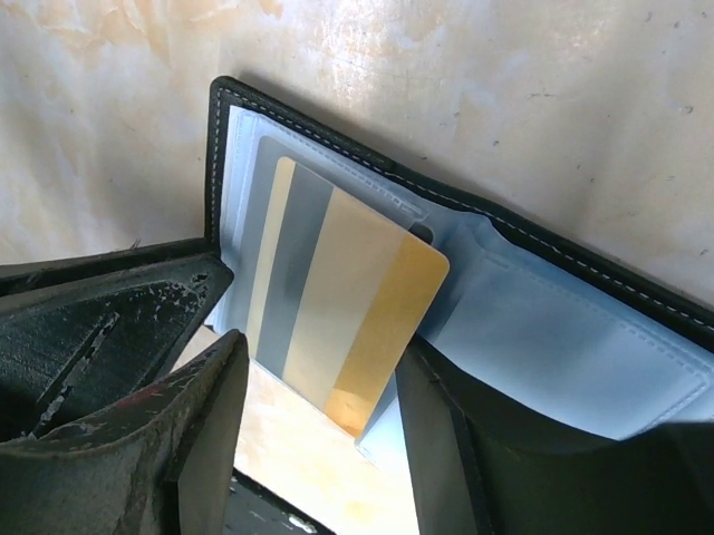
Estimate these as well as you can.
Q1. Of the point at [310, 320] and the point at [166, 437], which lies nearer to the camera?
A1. The point at [166, 437]

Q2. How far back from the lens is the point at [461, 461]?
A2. 0.079 meters

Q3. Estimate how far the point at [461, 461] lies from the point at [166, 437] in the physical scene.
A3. 0.048 meters

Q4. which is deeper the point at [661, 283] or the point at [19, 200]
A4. The point at [19, 200]

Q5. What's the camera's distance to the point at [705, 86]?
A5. 0.093 meters

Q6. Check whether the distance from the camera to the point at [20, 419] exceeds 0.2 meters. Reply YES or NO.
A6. NO

